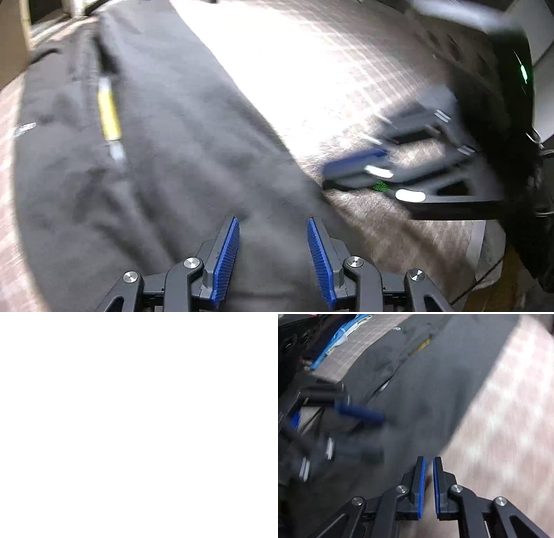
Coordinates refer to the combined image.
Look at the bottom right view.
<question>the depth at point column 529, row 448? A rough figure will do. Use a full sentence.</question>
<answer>Point column 529, row 448 lies at roughly 104 mm from the camera.</answer>
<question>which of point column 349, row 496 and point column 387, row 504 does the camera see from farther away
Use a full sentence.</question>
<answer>Between point column 387, row 504 and point column 349, row 496, the one that lies farther from the camera is point column 349, row 496.</answer>
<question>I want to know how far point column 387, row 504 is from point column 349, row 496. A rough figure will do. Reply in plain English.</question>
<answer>Straight-line distance, point column 387, row 504 to point column 349, row 496: 109 mm.</answer>
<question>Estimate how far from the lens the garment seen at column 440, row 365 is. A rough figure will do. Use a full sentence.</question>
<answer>From the lens, the garment seen at column 440, row 365 is about 164 mm away.</answer>
